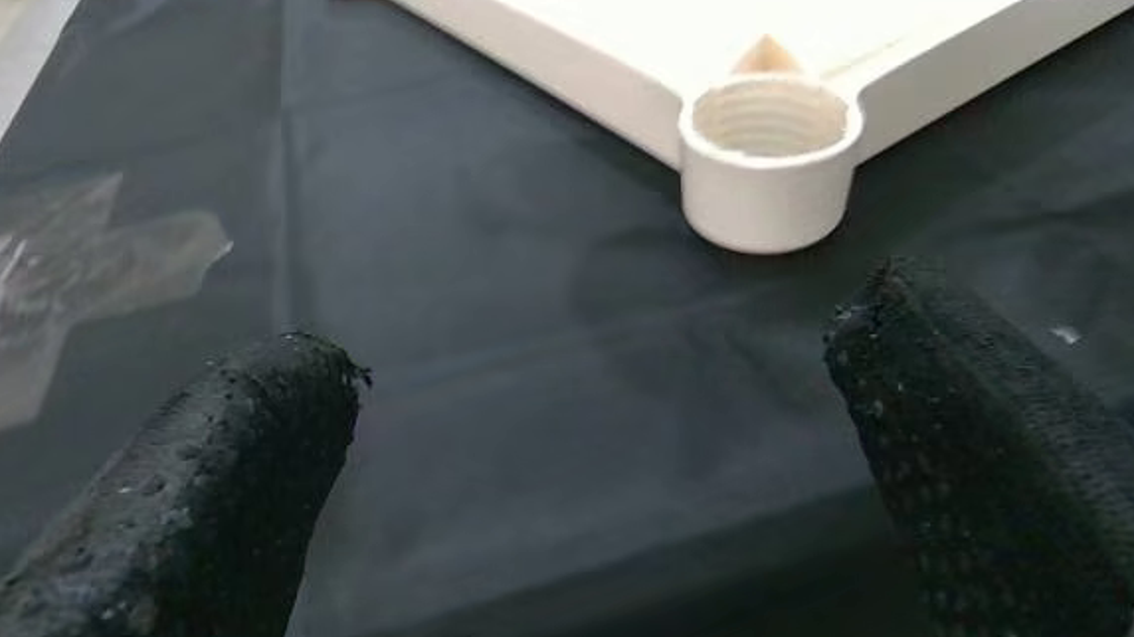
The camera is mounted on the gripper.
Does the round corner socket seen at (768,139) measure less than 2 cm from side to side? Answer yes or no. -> no
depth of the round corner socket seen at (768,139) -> ~10.6 in
